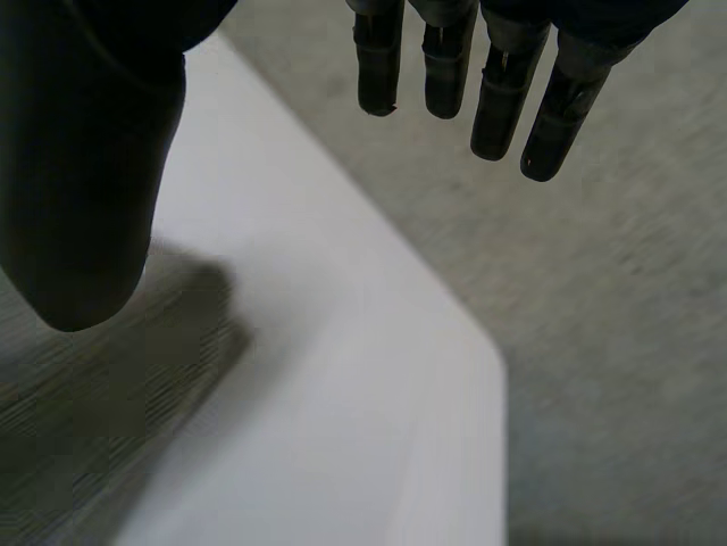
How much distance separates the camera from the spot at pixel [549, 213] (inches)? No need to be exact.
about 22 in
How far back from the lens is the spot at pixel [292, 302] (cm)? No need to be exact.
about 37 cm
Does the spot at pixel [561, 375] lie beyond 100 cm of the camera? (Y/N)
N
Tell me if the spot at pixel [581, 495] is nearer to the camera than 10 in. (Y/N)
N
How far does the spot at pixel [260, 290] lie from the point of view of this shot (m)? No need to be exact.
about 0.35 m
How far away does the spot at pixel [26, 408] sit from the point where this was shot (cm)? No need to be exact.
about 19 cm
